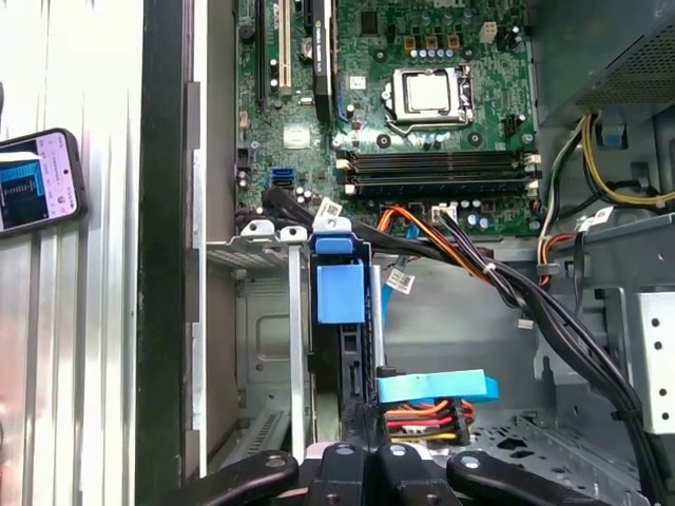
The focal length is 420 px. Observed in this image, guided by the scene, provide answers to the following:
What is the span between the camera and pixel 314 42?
279 millimetres

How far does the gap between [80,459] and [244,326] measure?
17.0 centimetres

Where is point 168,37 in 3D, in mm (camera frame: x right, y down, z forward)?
(-74, -96, 181)

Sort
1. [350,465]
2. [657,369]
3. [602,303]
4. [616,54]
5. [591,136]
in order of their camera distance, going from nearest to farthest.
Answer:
[350,465]
[657,369]
[616,54]
[602,303]
[591,136]

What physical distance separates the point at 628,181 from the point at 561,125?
7.2 centimetres

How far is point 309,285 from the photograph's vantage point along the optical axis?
0.639 ft

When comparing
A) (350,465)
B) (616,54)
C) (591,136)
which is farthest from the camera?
(591,136)

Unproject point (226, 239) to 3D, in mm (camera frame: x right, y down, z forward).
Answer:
(-78, -13, 291)

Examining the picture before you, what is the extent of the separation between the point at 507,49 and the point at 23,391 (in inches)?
19.34

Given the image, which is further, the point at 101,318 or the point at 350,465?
the point at 101,318

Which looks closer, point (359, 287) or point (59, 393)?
point (359, 287)

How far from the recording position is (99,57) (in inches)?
14.39

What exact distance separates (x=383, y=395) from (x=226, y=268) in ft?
0.57

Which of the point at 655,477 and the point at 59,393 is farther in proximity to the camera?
the point at 59,393

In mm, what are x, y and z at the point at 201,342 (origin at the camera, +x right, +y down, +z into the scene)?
(-57, 36, 176)

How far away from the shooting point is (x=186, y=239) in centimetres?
17.5

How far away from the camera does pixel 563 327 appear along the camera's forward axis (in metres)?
0.23

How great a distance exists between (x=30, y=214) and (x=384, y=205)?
288mm

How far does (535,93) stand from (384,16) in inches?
5.65

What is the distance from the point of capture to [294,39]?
0.34 metres

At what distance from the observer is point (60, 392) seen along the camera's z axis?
337 mm

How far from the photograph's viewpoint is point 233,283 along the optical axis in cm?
32.8

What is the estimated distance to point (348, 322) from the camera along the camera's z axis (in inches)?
7.33
